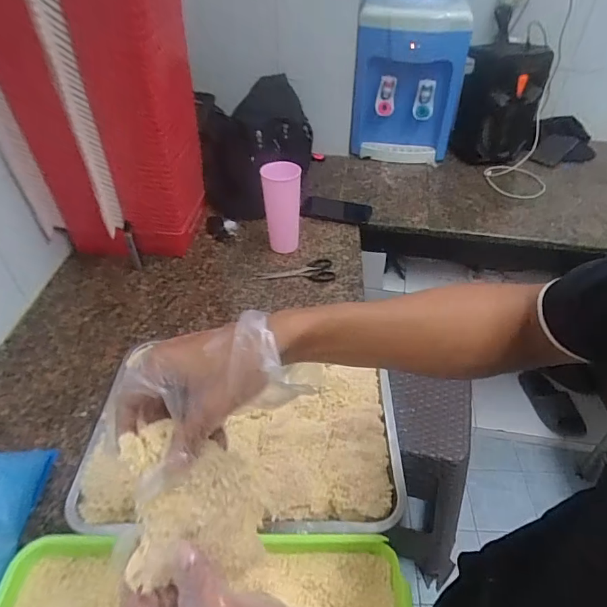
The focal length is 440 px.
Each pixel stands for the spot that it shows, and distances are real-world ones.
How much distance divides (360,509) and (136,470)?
271 mm

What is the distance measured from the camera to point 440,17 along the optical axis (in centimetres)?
99.2

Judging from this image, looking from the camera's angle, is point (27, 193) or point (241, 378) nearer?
point (241, 378)

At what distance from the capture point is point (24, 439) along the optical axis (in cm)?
60.0

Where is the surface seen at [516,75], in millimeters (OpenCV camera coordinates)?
(523, -559, 1066)

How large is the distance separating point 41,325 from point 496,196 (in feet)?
3.407

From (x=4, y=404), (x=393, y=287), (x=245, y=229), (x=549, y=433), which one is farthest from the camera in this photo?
(x=549, y=433)

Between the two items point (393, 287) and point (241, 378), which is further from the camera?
point (393, 287)

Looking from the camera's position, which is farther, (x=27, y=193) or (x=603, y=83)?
(x=603, y=83)

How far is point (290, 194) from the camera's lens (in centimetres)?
81.2

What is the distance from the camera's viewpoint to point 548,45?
3.560 ft

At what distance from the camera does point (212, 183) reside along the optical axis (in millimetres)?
1009

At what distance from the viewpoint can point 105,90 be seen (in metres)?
0.702

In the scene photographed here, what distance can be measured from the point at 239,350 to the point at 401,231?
783mm

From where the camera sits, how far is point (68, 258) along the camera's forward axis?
0.903 m

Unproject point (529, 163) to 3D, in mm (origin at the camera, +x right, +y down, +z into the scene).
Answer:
(602, -372, 1151)

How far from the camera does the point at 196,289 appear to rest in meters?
0.841

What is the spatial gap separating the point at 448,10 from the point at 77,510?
122.7 cm

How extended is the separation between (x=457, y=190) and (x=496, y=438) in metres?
0.926

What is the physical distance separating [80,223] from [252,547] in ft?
2.436

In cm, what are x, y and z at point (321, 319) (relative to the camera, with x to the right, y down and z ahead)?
(1.4, 1.2, 32.8)

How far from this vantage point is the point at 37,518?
526mm

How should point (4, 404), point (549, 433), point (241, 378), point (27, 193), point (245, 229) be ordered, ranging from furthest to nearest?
point (549, 433) > point (245, 229) > point (27, 193) > point (4, 404) > point (241, 378)
